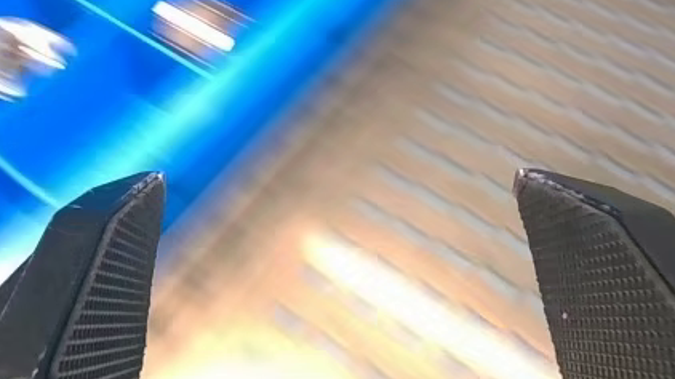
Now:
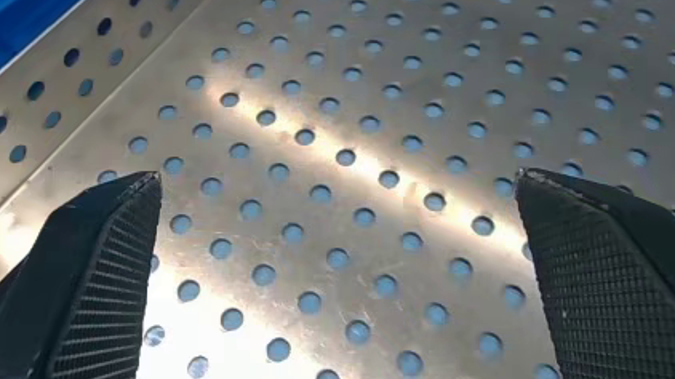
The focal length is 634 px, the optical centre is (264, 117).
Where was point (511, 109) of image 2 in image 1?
out of view
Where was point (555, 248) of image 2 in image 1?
on the gripper
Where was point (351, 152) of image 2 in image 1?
out of view
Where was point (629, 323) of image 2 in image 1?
on the gripper
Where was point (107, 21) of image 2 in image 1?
hidden
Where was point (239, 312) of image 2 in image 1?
out of view
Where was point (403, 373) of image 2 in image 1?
out of view
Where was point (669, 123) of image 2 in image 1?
out of view
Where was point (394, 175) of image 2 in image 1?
out of view
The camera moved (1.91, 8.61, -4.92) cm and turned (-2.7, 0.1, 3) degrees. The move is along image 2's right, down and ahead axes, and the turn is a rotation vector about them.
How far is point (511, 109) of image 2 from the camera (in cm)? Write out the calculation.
Same point in image 1: out of view, so can't triangulate
Estimated depth ≈ 22.1 cm
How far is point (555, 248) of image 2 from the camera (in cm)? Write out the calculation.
Same point in image 1: it moves with the camera, so can't triangulate
Estimated depth ≈ 9.1 cm
